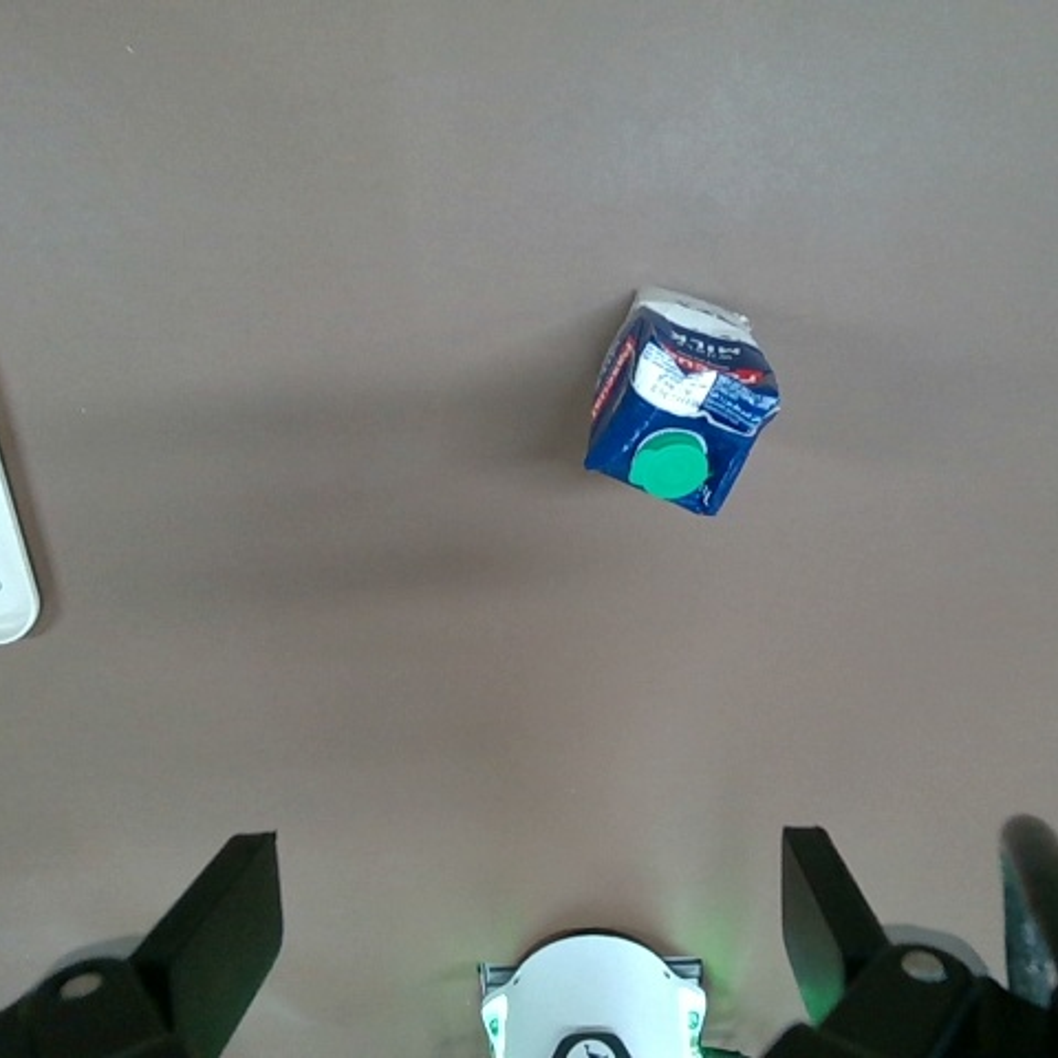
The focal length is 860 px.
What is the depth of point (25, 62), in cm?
50.3
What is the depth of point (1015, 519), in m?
0.593
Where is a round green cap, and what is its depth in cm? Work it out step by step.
Position in the image: (666, 468)
Edges: (633, 465), (706, 465)
Span in the image = 706 - 633 = 73 px
Physical span ≈ 3.2 cm
Depth = focal length * physical span / span in the image = 860 * 3.2 / 73 = 37.7 cm
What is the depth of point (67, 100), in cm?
51.0
